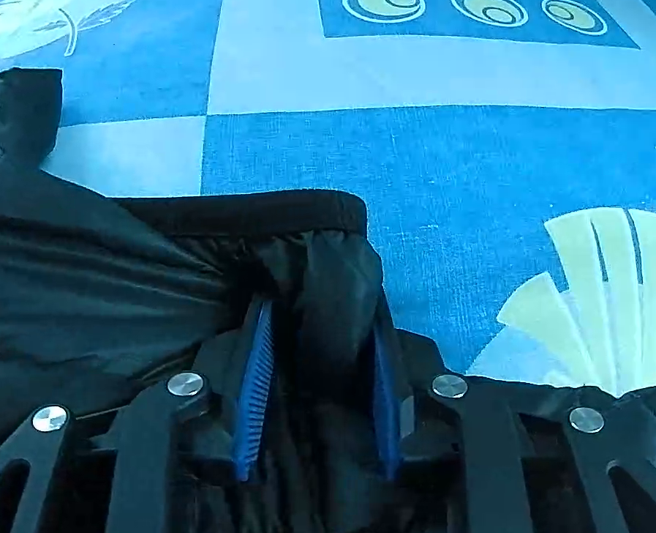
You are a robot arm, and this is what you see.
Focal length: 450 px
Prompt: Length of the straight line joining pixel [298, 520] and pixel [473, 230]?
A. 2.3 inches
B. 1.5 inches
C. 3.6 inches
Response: C. 3.6 inches

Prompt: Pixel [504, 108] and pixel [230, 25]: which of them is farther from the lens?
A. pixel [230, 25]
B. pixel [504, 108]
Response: A. pixel [230, 25]

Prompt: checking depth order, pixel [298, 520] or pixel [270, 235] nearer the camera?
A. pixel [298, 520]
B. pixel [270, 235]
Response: A. pixel [298, 520]

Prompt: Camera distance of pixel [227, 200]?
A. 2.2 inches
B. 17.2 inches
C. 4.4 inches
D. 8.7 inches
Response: C. 4.4 inches

